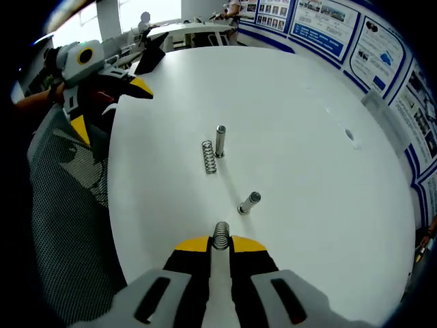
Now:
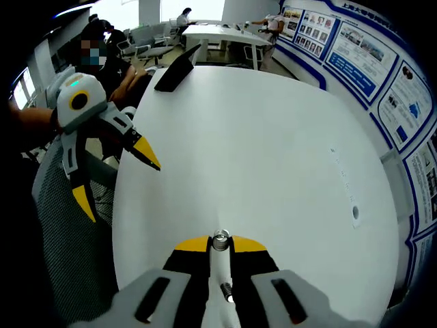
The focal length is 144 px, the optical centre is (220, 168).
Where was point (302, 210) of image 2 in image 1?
[295, 129]
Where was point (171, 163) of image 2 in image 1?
[161, 113]
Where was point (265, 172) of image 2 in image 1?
[249, 104]
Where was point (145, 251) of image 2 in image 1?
[145, 195]
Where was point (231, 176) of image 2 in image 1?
[219, 110]
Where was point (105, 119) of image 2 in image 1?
[103, 74]
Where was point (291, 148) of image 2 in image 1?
[268, 88]
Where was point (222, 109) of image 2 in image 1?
[199, 73]
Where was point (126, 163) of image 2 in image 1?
[120, 127]
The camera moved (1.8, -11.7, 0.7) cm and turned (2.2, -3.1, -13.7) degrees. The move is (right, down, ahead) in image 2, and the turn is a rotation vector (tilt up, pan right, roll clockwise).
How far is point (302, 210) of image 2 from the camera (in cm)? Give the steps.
Match in image 1: (295, 129)
Lens distortion: too large to triangulate
Depth by eye ≈ 25.4 cm
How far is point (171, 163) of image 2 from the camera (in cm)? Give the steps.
Match in image 1: (161, 113)
Lens distortion: too large to triangulate
Depth by eye ≈ 26.8 cm
